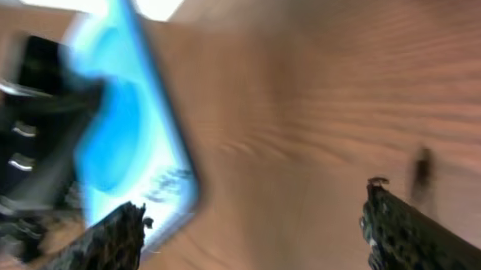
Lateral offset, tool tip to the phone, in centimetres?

4.7 left

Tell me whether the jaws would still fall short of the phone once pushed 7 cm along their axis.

no

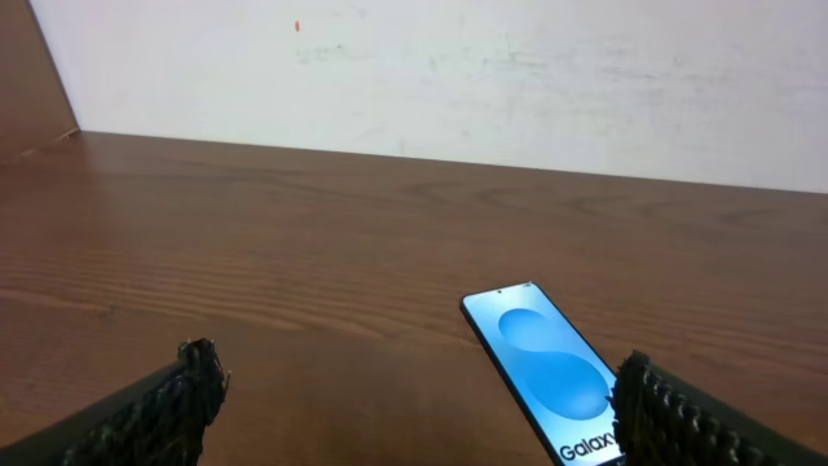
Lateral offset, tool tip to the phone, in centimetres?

9.7 right

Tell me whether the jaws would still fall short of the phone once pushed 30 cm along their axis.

no

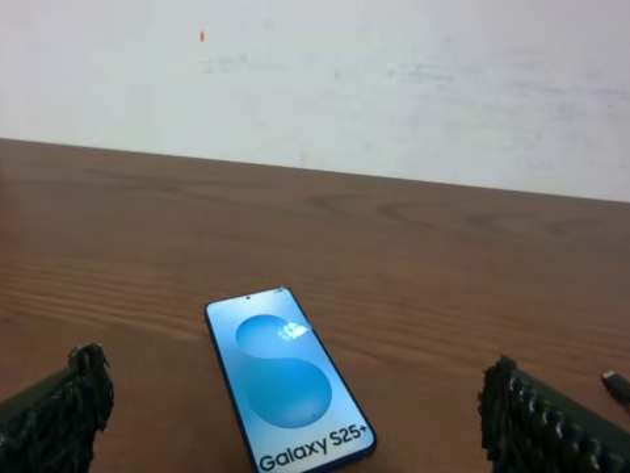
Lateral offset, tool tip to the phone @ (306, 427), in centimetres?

0.7 right

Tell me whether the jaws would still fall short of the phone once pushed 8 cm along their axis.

yes

